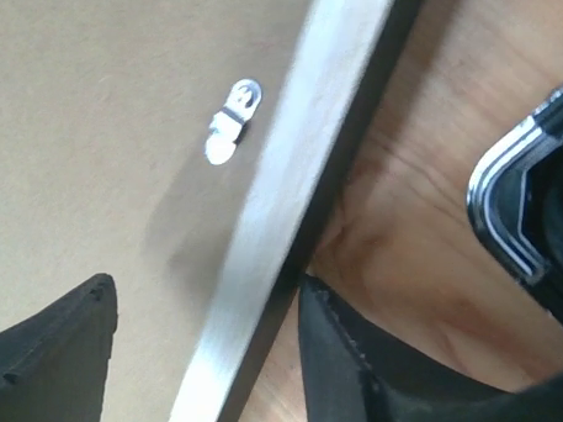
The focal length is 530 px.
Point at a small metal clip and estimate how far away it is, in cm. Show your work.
Position in the image: (235, 112)
Edge pixels: (209, 161), (252, 80)
Apparent span = sqrt((252 - 209)^2 + (161 - 80)^2) = 92 px
Real span ≈ 2.5 cm
Depth = focal length * real span / apparent span = 530 * 2.5 / 92 = 14.4 cm
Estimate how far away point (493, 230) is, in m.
0.085
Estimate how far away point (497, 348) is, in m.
0.126
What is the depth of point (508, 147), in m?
0.081
